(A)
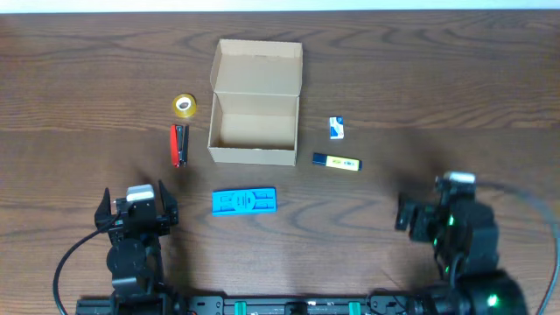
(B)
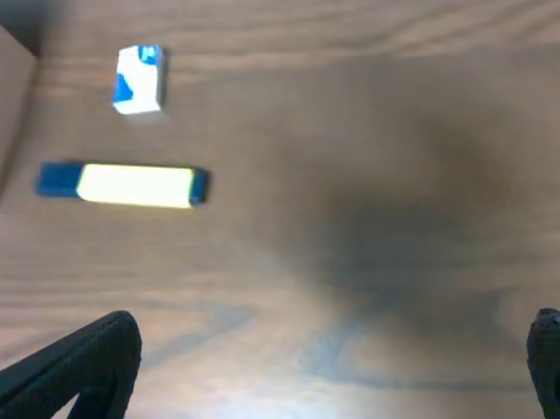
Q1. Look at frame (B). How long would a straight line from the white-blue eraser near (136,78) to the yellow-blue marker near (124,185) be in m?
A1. around 0.086 metres

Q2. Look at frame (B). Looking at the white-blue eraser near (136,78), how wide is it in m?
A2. around 0.035 metres

